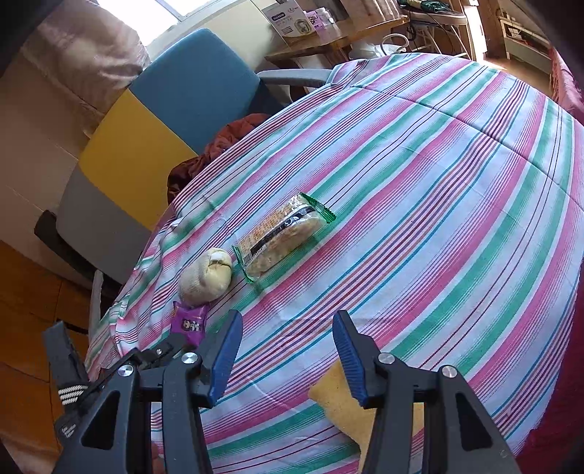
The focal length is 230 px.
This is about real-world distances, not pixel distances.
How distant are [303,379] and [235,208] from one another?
24.1cm

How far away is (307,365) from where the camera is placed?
0.566ft

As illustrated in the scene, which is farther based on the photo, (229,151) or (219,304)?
(229,151)

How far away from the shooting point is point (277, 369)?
0.600 ft

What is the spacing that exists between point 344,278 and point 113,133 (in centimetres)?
92.8

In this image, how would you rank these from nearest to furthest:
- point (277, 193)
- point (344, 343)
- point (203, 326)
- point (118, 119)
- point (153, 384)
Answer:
1. point (153, 384)
2. point (344, 343)
3. point (203, 326)
4. point (277, 193)
5. point (118, 119)

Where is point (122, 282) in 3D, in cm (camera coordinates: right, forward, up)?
(-83.1, 90.2, -14.2)

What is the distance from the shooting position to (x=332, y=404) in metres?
0.104

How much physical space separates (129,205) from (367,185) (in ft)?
2.931

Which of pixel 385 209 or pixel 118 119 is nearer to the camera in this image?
pixel 385 209

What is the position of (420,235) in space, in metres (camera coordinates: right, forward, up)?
(0.115, 0.168, 0.017)

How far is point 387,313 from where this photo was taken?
0.158 meters

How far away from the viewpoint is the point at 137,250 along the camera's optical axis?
0.849m

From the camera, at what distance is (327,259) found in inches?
8.17

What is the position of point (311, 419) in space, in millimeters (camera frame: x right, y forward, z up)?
(20, 147, -136)

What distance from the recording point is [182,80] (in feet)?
1.815

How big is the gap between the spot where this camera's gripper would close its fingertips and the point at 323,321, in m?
0.065

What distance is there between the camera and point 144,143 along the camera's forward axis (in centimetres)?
62.9

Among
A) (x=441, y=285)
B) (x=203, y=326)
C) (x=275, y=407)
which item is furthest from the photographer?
(x=203, y=326)

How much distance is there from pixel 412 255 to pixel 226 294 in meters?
0.203

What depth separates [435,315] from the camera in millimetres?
136

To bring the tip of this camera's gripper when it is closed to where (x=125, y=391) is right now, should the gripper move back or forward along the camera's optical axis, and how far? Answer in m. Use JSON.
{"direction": "back", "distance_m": 0.078}

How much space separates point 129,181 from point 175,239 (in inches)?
23.80

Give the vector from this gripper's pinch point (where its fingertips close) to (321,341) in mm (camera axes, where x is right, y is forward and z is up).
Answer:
(28, 47, -36)

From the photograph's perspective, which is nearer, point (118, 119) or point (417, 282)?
point (417, 282)

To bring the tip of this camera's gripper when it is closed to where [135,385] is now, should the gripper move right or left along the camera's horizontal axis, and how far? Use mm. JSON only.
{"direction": "left", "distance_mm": 55}

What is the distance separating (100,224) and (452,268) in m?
1.107
